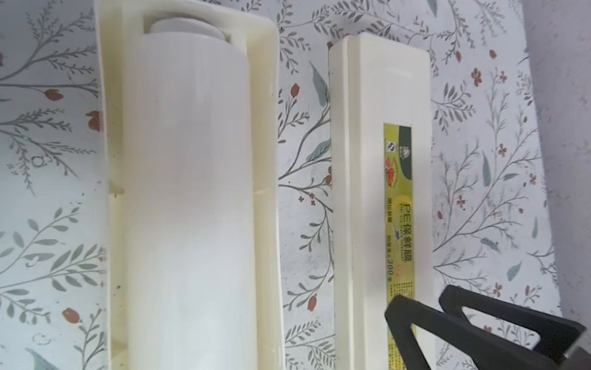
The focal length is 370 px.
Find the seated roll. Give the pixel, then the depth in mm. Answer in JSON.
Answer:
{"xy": [188, 235], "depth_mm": 175}

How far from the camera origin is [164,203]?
0.572ft

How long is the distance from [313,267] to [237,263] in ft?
0.320

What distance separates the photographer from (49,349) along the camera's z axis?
0.649 feet

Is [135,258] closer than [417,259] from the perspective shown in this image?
Yes

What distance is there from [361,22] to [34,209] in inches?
10.26

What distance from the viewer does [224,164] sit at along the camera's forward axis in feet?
0.613

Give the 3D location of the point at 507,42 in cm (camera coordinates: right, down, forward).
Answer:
(22.8, -14.1, 40.2)

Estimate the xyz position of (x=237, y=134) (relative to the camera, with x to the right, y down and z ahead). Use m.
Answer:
(-0.029, -0.023, 0.193)

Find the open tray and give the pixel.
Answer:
(108, 120)

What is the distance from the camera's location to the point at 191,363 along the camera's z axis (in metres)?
0.170

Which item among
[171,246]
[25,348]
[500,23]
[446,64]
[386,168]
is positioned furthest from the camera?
[500,23]

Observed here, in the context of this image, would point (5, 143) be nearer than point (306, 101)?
Yes

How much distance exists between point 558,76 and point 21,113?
537mm

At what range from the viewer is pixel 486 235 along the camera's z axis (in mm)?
364

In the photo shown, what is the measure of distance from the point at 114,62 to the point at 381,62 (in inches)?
6.89

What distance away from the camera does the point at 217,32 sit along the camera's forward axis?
19.8 cm

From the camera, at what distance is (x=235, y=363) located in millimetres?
180

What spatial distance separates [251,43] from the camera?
0.222m
